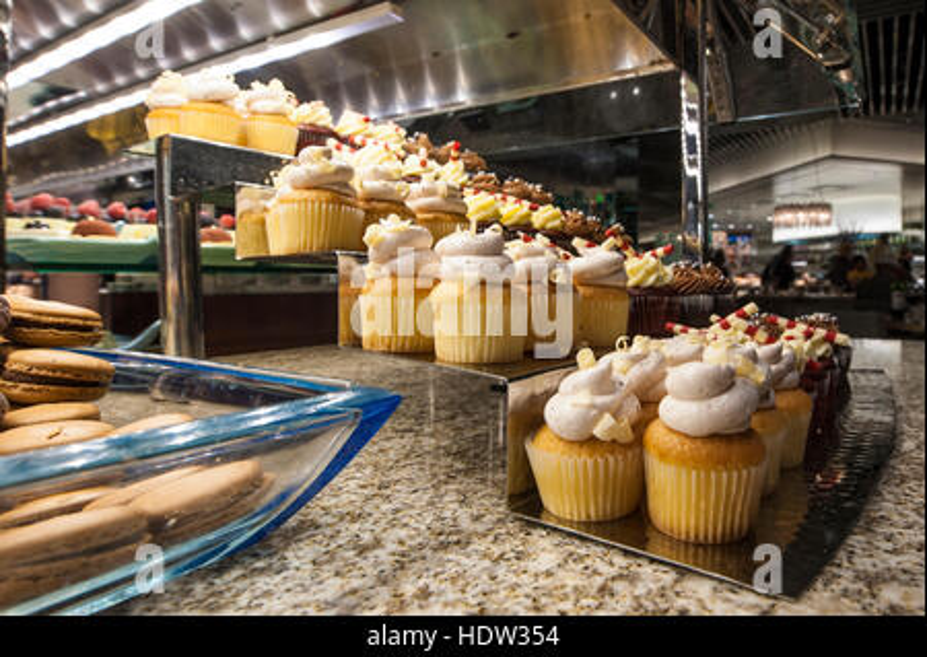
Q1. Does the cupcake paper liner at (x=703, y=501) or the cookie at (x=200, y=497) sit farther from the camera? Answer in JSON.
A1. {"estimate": "cupcake paper liner"}

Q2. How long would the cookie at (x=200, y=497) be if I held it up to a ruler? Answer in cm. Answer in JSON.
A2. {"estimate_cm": 5.0}

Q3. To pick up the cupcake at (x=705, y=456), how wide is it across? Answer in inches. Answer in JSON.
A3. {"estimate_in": 2.4}

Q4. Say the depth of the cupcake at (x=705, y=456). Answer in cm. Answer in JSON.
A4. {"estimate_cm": 36.9}

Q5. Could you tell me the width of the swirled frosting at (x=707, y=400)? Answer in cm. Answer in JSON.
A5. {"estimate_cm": 4.8}

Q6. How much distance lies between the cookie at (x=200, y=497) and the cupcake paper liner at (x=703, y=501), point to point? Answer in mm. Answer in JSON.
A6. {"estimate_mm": 238}

